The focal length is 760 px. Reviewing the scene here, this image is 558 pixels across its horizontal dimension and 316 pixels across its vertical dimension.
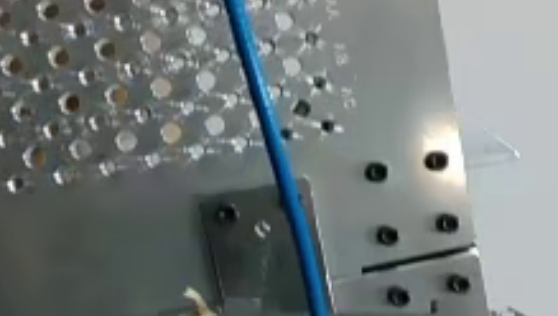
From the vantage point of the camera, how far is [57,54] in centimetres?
35.0

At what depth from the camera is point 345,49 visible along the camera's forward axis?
0.358 metres

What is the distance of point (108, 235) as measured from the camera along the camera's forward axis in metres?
0.351

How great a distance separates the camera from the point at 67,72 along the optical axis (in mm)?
350

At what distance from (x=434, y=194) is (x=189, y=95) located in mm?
122

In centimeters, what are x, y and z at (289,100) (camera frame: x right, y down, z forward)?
(0.5, -2.6, 35.6)

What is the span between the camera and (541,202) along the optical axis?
392 mm

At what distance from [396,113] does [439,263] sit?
0.244 ft

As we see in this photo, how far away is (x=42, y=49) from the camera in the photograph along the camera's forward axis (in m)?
0.349

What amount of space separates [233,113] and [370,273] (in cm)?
9.9

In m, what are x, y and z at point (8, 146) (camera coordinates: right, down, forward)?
(-0.118, -0.004, 0.348)

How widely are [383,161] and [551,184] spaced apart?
99mm

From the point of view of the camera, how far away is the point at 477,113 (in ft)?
1.267

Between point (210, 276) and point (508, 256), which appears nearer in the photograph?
point (210, 276)

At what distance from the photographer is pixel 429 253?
0.362 metres

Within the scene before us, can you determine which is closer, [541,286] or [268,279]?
[268,279]

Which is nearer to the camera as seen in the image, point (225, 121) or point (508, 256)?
point (225, 121)

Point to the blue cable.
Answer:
(268, 126)
